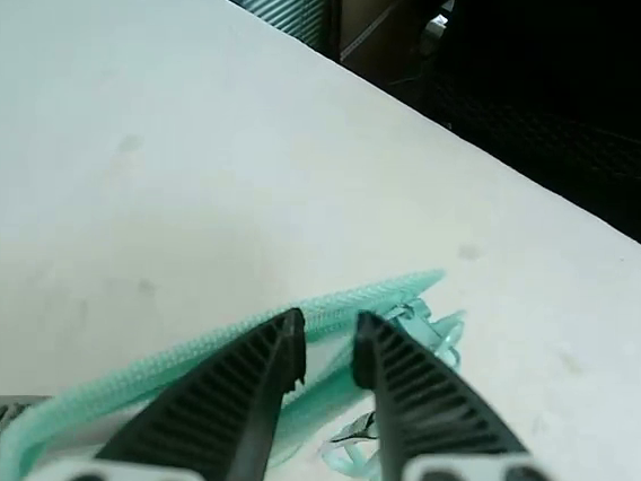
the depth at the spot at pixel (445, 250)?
Approximately 419 millimeters.
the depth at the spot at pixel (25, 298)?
Approximately 349 millimeters.
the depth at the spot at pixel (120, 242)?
Approximately 382 millimeters.
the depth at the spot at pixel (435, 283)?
Approximately 401 millimeters.
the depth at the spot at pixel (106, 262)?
Approximately 372 millimeters.
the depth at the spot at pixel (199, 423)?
Approximately 93 millimeters.
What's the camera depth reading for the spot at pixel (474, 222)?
That's 437 millimeters.
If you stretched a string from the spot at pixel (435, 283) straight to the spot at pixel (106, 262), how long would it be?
Estimated: 247 millimeters.
